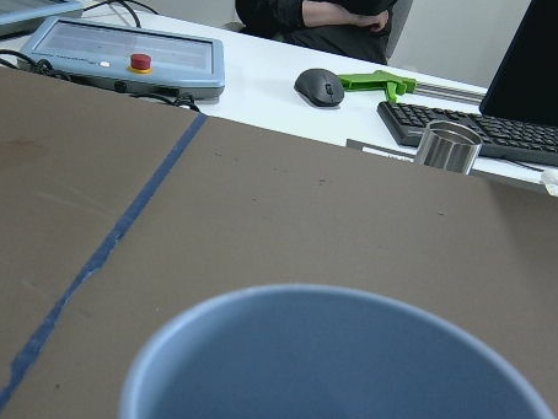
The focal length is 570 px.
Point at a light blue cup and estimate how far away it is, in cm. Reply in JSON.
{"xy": [295, 399], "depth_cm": 15.3}
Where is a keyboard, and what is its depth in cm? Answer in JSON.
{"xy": [509, 139], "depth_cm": 87.7}
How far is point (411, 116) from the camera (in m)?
0.882
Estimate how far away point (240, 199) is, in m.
0.433
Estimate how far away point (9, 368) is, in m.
0.267
